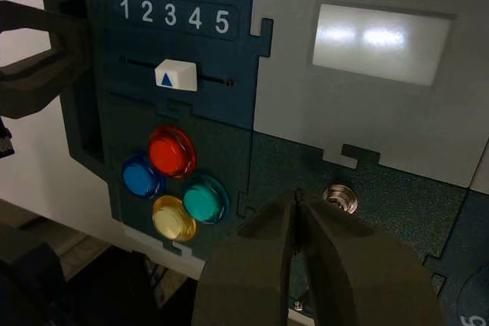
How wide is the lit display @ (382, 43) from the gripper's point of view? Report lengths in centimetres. roughly 2.5 cm
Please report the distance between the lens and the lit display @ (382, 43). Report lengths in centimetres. roughly 12.9 cm
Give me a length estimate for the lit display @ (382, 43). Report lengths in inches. roughly 2.0 in
